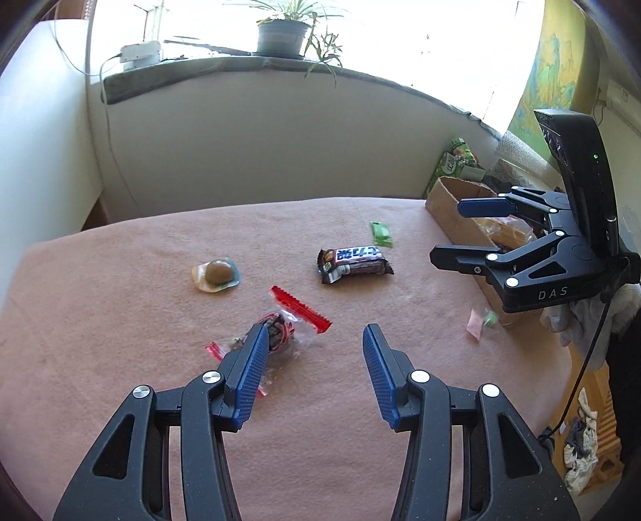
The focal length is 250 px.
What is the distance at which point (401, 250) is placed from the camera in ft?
0.981

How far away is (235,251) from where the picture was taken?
251 mm

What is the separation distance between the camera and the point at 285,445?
0.138 metres

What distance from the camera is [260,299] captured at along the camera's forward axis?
21.8 centimetres

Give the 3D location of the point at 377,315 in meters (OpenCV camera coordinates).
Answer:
(0.060, 0.047, 0.229)

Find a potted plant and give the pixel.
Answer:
[282, 34]

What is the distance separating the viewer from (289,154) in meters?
0.652

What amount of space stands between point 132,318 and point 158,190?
1.802 feet

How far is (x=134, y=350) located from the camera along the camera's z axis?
156mm

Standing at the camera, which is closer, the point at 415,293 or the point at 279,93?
the point at 415,293

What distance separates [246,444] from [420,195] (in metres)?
1.063

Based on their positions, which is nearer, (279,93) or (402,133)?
(279,93)

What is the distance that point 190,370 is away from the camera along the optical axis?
160mm

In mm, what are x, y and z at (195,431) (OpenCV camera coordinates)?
(-33, 45, 50)

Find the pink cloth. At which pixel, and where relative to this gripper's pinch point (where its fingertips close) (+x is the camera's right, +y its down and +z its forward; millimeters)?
[119, 320], offset (-178, 15, 38)

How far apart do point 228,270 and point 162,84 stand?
0.536 metres

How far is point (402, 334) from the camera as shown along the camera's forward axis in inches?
8.58

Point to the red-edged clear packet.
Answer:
[280,325]

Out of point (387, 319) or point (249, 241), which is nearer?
point (387, 319)

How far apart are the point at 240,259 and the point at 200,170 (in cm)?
48.5
